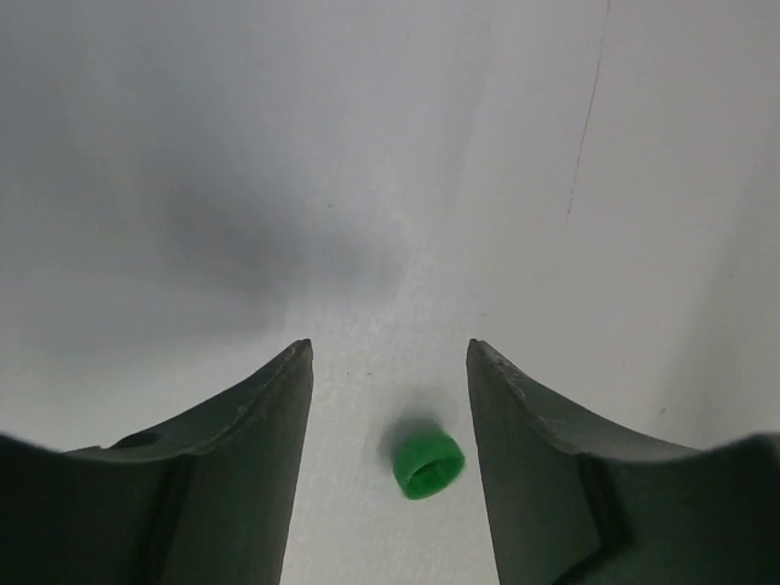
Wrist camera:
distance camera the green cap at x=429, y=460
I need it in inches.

7.7 in.

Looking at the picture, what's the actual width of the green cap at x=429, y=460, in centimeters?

2.9 cm.

